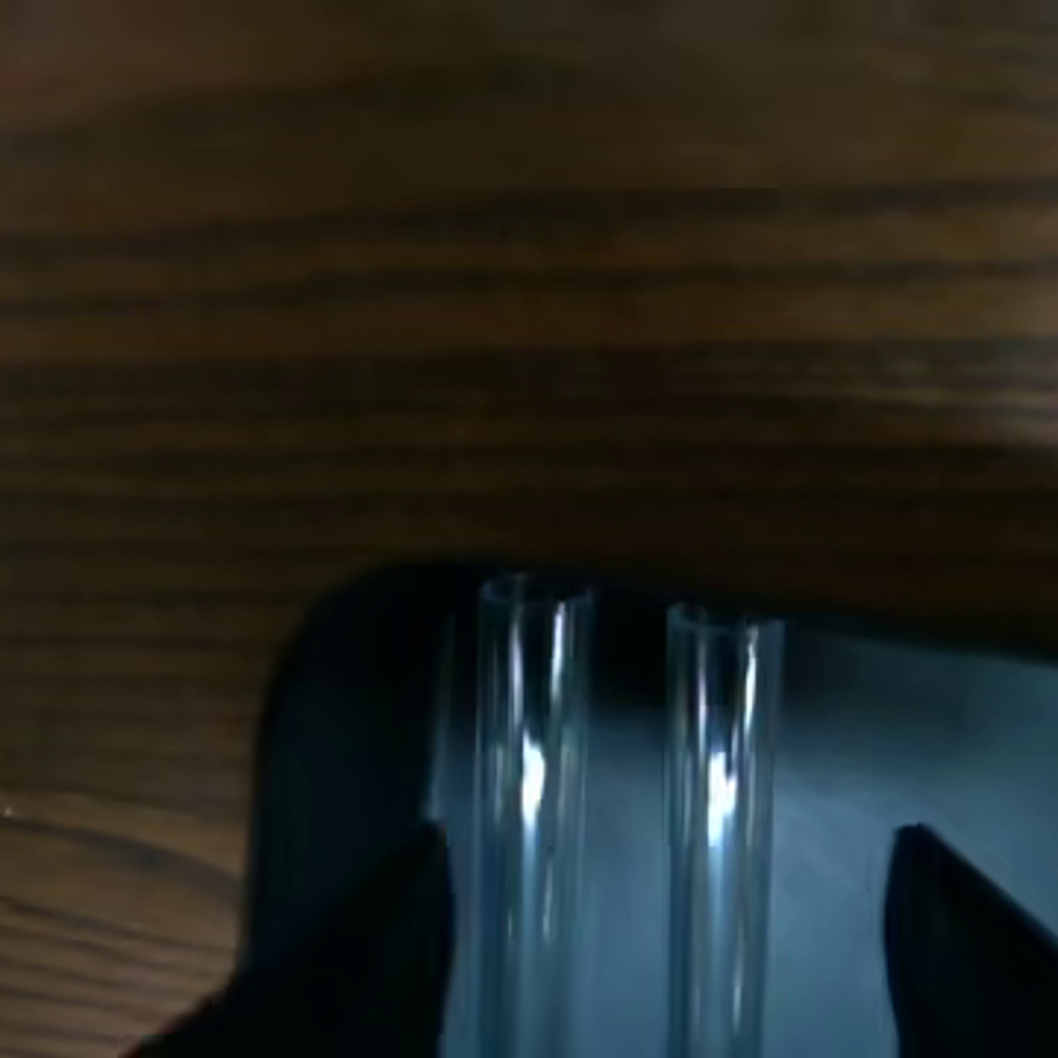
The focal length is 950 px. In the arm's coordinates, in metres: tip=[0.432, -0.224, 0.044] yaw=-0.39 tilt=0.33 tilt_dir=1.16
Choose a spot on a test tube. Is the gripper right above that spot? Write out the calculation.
Test tube: at (724, 648)
Where the gripper would land: (669, 721)
Offset right in the image ≈ 0.008 m
Offset up in the image ≈ 0.012 m
Image right, in the arm's axes = (cos(yaw), sin(yaw)) = (cos(-0.39), sin(-0.39)) = (0.925, -0.380)
Image up, in the arm's axes = (-sin(yaw), cos(yaw)) = (0.380, 0.925)
Move = offset right × image right + offset up × image up = 0.008 × (0.925, -0.380) + 0.012 × (0.380, 0.925) = (0.012, 0.008) m
Goal = tip + move = (0.432, -0.224) + (0.012, 0.008) = (0.444, -0.216) m
Distance to move = √(0.012² + 0.008²) = 0.014 m
Lined up (within 0.02 m)? 0.014 < 0.02, so yes
